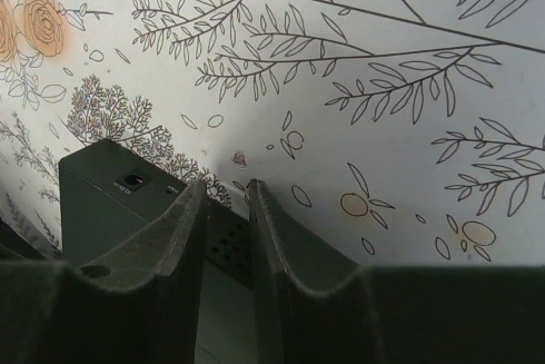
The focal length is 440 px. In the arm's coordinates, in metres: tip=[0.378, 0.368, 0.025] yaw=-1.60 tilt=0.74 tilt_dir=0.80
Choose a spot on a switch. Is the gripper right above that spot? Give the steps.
Switch: pixel (135, 182)
Going straight down, the gripper lands at: (239, 181)
Offset right in the image ≈ -0.039 m
Offset up in the image ≈ -0.006 m
Image right, in the arm's axes = (cos(yaw), sin(yaw)) = (cos(-1.60), sin(-1.60)) = (-0.029, -1.000)
Image up, in the arm's axes = (-sin(yaw), cos(yaw)) = (1.000, -0.029)
Move = offset right · image right + offset up · image up = -0.039 · (-0.029, -1.000) + (-0.006) · (1.000, -0.029) = (-0.005, 0.039) m
Target = tip + move = (0.378, 0.368) + (-0.005, 0.039) = (0.373, 0.407) m
Length of the move = √((-0.005)² + 0.039²) = 0.039 m
Lined up (within 0.02 m)? 0.039 ≥ 0.02, so no
